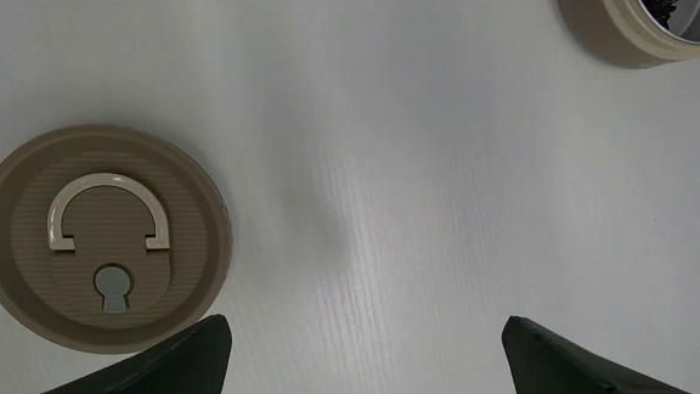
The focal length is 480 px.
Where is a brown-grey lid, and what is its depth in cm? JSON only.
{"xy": [97, 209], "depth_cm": 22.9}
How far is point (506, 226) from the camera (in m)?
0.304
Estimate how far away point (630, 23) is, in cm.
25.1
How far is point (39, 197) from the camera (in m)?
0.223
